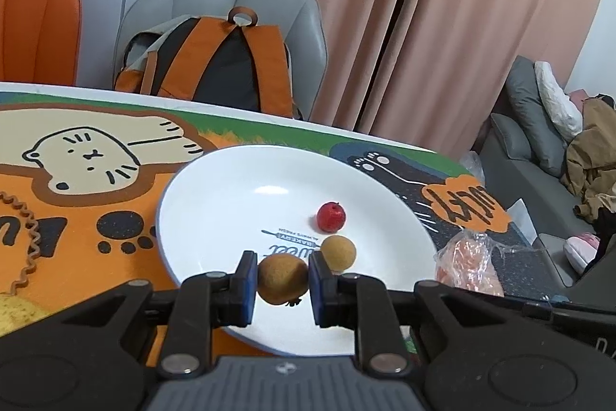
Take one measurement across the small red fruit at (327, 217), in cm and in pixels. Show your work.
Actual span ≈ 2.5 cm
Opposite edges: (316, 217), (345, 217)
Span in the image = 345 - 316 = 29 px
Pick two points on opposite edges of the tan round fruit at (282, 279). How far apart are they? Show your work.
Actual span ≈ 2.1 cm
Opposite edges: (282, 253), (282, 304)
Span in the image = 304 - 253 = 51 px
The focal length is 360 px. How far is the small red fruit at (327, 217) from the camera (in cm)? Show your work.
Distance = focal length * actual span / span in the image = 360 * 2.5 / 29 = 31.0 cm
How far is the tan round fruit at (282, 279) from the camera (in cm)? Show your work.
Distance = focal length * actual span / span in the image = 360 * 2.1 / 51 = 14.8 cm
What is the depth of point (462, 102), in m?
1.753
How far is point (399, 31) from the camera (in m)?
1.457
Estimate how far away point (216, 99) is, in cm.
64.0
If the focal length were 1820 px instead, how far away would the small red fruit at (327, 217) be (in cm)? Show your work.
Distance = focal length * actual span / span in the image = 1820 * 2.5 / 29 = 156.9 cm
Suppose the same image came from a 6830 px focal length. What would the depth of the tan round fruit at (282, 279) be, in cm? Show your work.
Distance = focal length * actual span / span in the image = 6830 * 2.1 / 51 = 281.2 cm
